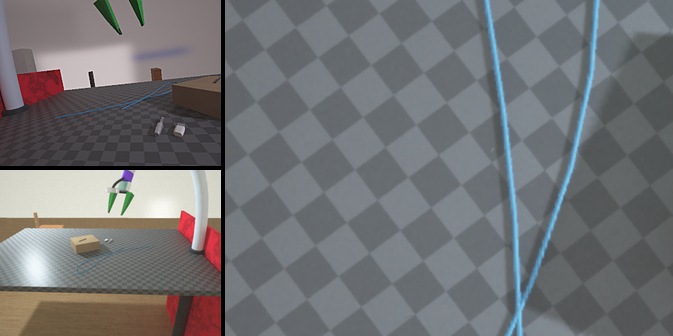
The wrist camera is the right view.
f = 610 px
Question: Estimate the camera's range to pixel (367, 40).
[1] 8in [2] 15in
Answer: 2

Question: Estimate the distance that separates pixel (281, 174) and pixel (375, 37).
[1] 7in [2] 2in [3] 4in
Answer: 3

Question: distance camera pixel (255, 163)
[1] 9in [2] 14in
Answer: 2

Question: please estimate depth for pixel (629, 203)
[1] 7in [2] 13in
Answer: 2

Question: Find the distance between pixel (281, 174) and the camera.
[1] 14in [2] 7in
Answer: 1

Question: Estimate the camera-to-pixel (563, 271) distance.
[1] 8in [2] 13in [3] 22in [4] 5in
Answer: 2

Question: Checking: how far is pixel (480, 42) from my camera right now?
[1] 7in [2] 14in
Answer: 2

